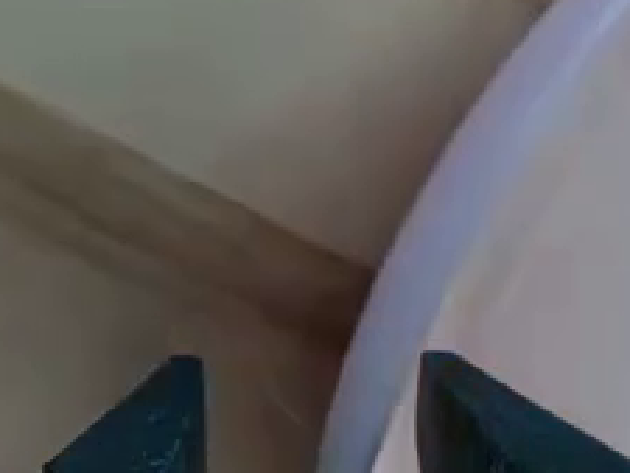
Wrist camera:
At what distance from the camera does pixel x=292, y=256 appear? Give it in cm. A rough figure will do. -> 12 cm
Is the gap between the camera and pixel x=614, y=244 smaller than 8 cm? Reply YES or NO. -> NO
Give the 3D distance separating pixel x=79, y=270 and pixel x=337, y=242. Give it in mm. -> 35 mm
